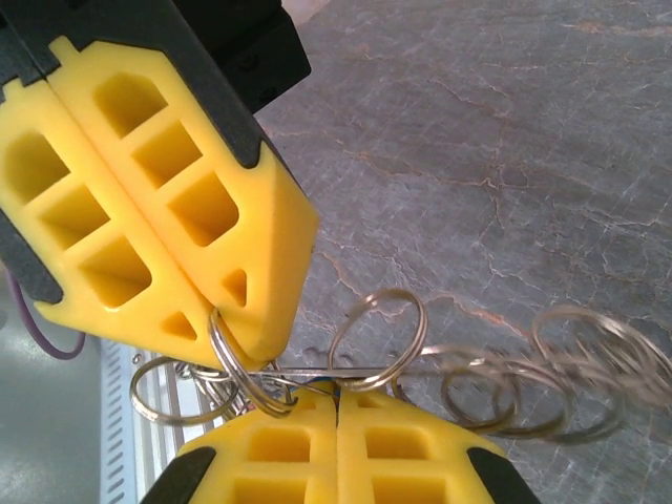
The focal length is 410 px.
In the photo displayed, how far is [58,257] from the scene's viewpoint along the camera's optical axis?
0.07 m

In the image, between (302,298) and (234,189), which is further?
(302,298)

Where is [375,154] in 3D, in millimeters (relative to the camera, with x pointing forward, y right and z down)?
(378, 32, -86)

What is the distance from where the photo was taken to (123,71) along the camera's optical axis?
0.234 feet

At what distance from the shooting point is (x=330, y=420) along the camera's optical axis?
2.84 inches

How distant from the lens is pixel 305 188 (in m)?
0.40

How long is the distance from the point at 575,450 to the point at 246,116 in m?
0.22

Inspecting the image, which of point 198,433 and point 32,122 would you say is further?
point 198,433

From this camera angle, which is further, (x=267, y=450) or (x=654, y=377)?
(x=654, y=377)

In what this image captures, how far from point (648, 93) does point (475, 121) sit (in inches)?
4.57

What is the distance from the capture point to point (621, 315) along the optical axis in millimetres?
217

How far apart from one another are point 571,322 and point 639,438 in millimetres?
61

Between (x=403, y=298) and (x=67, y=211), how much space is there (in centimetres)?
23.3

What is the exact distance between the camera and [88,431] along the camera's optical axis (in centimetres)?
37.7

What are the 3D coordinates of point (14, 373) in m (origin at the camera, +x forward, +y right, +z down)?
(0.495, -0.397, 0.152)

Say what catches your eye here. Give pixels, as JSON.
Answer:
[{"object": "chain", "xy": [588, 362]}]

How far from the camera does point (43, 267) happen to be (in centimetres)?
7.3

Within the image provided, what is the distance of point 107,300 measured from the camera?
0.07 meters
